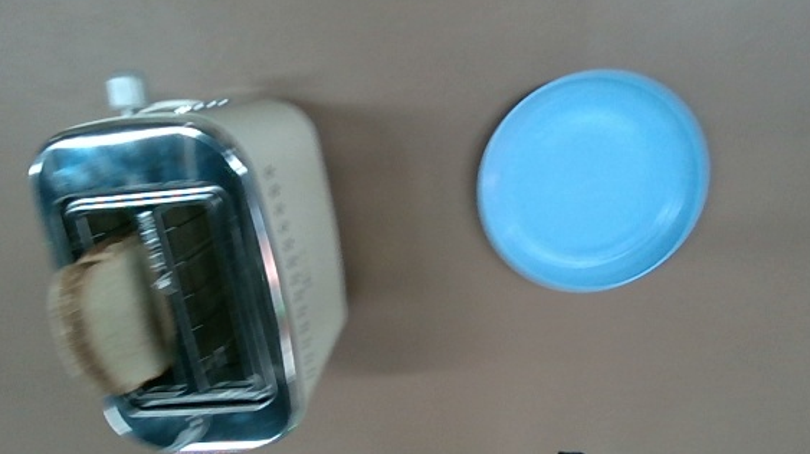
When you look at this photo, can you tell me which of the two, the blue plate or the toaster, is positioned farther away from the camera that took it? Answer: blue plate
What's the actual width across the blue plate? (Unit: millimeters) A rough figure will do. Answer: 205
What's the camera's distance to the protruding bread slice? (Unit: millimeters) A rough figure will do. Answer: 357
